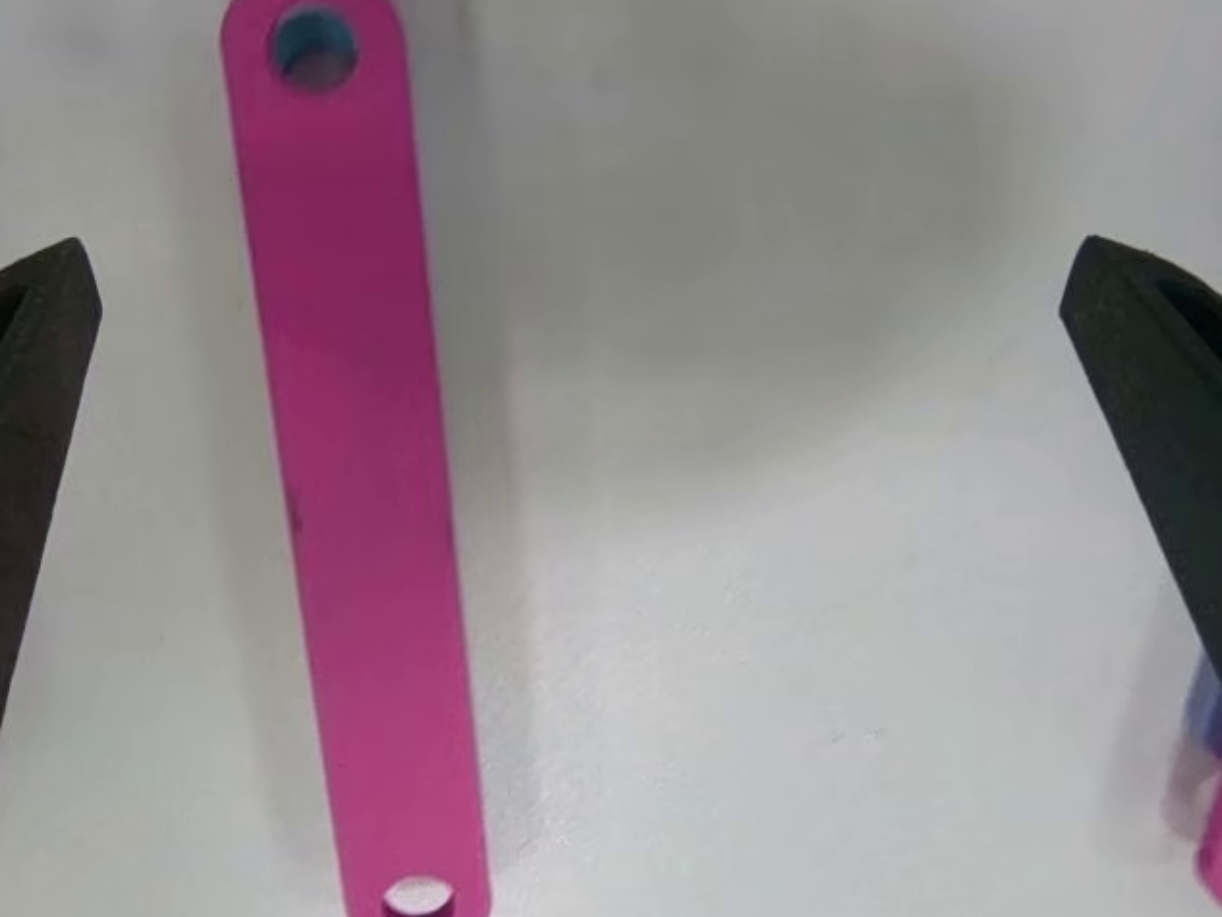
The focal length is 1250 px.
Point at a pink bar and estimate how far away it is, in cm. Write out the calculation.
Pixel: (352, 458)
Endpoints: (280, 468), (448, 447)
Apparent span = √((448 - 280)² + (468 - 447)²) = 169 px
True span ≈ 2.0 cm
Distance from the camera = focal length · true span / apparent span = 1250 · 2.0 / 169 = 14.8 cm
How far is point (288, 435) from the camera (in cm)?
14.6
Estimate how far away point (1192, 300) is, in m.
0.105
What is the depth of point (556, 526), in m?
0.164
